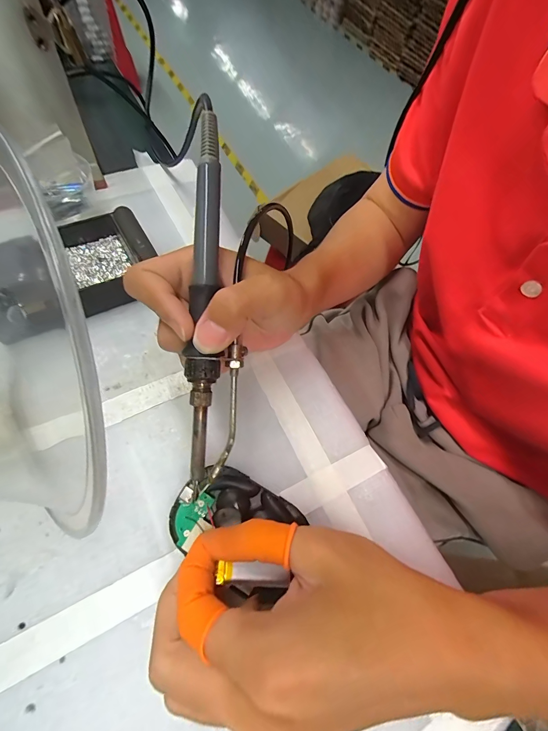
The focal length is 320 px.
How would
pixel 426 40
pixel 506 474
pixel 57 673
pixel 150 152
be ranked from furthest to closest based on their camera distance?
pixel 426 40 → pixel 150 152 → pixel 506 474 → pixel 57 673

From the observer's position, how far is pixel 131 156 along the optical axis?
14.88 inches

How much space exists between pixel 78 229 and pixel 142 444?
0.634 ft

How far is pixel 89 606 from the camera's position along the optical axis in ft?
0.572

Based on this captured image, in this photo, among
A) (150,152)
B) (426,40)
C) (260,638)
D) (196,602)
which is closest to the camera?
(260,638)

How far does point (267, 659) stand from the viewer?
11.6 centimetres

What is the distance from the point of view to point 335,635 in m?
0.120

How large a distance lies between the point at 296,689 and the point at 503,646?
0.090 meters

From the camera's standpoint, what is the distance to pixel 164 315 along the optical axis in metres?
0.169

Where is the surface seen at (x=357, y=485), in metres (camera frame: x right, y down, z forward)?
(0.057, 0.082, 0.218)

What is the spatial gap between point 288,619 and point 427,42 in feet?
9.139

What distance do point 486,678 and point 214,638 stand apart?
0.356 ft

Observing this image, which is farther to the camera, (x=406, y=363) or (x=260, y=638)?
(x=406, y=363)

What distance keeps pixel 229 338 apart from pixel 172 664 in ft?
0.469

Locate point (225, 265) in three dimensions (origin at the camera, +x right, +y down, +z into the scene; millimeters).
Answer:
(-29, -60, 192)

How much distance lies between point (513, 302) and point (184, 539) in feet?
0.883

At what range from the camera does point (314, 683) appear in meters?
0.113

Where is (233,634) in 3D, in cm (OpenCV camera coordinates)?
(-1.5, 10.4, 12.4)

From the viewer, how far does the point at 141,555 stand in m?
0.190

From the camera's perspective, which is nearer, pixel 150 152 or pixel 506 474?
pixel 506 474

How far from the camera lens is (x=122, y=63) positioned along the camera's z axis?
0.451m

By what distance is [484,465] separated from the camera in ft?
1.148
